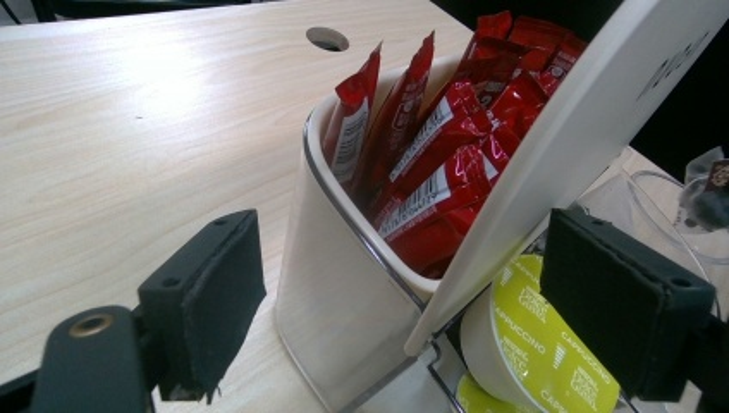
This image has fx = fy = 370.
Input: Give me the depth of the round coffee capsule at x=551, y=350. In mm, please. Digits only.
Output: 115
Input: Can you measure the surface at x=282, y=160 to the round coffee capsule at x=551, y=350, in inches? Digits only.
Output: 8.8
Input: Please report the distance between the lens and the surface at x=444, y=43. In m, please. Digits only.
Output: 0.496
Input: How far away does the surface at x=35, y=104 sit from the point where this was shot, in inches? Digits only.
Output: 10.0
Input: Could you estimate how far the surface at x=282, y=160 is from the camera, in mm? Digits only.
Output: 287
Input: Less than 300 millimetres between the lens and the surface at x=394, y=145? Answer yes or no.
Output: yes
